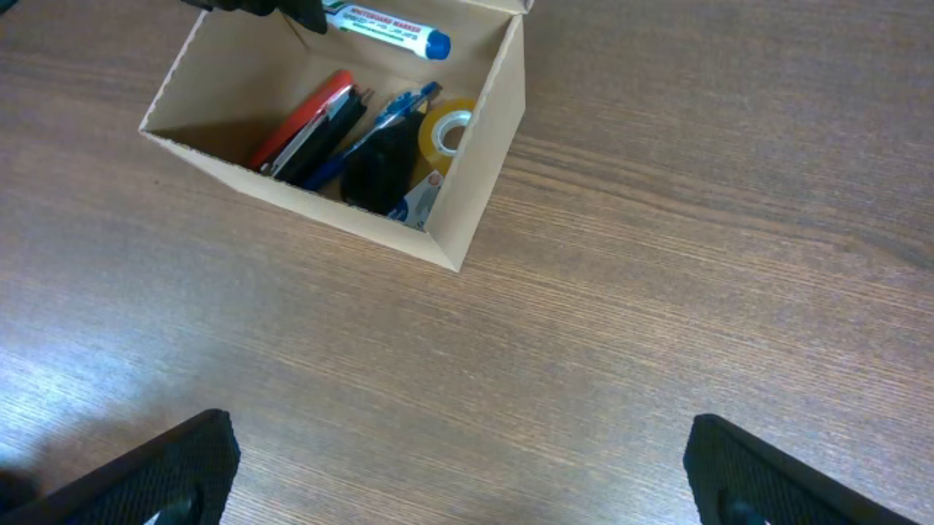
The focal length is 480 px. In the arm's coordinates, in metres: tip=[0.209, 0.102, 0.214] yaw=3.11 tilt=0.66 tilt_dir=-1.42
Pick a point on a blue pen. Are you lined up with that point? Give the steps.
Blue pen: at (410, 101)
Spot straight below the gripper: (510, 389)
Error right in the image ≈ -0.073 m
Error up in the image ≈ 0.209 m
Image right, in the arm's axes = (cos(yaw), sin(yaw)) = (cos(3.11), sin(3.11)) = (-1.000, 0.032)
Image up, in the arm's axes = (-sin(yaw), cos(yaw)) = (-0.032, -1.000)
Move = error right * image right + error up * image up = -0.073 * (-1.000, 0.032) + 0.209 * (-0.032, -1.000) = (0.066, -0.211) m
Goal = tip + move = (0.209, 0.102) + (0.066, -0.211) = (0.275, -0.109) m
Distance to move = sqrt(0.066^2 + (-0.211)^2) = 0.221 m
Lined up (within 0.02 m)? 0.221 >= 0.02, so no
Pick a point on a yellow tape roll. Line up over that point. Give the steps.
Yellow tape roll: at (448, 117)
Spot straight below the gripper: (510, 389)
Error right in the image ≈ -0.042 m
Error up in the image ≈ 0.189 m
Image right, in the arm's axes = (cos(yaw), sin(yaw)) = (cos(3.11), sin(3.11)) = (-1.000, 0.032)
Image up, in the arm's axes = (-sin(yaw), cos(yaw)) = (-0.032, -1.000)
Move = error right * image right + error up * image up = -0.042 * (-1.000, 0.032) + 0.189 * (-0.032, -1.000) = (0.036, -0.190) m
Goal = tip + move = (0.209, 0.102) + (0.036, -0.190) = (0.245, -0.088) m
Distance to move = sqrt(0.036^2 + (-0.190)^2) = 0.193 m
Already lined up (within 0.02 m)? 0.193 >= 0.02, so no
